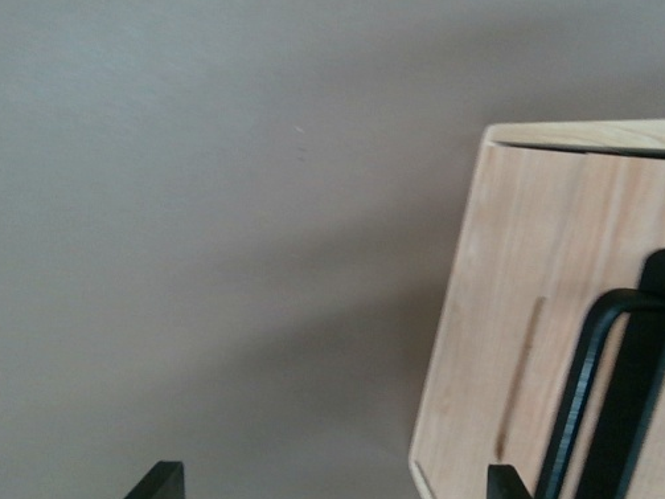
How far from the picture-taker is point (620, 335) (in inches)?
9.06

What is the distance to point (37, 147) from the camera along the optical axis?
0.392 m

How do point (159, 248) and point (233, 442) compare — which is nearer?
point (159, 248)

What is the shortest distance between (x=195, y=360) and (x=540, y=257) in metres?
0.293

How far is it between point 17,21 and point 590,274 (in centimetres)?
40.3

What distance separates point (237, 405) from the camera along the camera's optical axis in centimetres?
45.8

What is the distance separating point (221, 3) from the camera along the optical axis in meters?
0.387

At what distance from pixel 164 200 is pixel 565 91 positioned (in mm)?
346

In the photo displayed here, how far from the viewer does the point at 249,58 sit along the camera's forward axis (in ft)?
1.306

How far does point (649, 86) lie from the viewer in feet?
1.467

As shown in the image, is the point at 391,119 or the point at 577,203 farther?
the point at 391,119

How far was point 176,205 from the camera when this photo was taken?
414 millimetres

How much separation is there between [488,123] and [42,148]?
0.347 m

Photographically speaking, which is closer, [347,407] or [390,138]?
[390,138]

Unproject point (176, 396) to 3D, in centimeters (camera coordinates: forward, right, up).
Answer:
(44.8, -13.5, -12.8)

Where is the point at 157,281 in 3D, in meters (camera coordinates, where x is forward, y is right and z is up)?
(0.424, -0.140, -0.026)

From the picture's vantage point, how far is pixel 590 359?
8.25 inches

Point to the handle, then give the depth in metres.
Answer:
(619, 395), 0.225 metres
